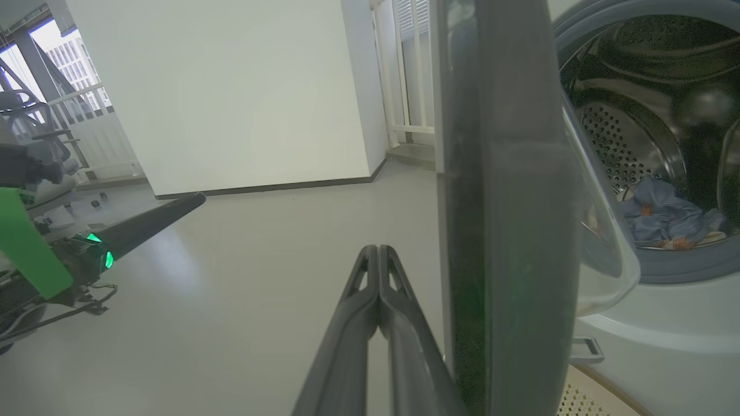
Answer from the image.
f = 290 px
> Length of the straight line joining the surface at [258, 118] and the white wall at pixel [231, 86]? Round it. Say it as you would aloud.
Twenty-five centimetres
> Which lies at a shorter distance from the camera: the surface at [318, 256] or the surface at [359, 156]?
The surface at [318, 256]
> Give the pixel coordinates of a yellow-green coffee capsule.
Not in view
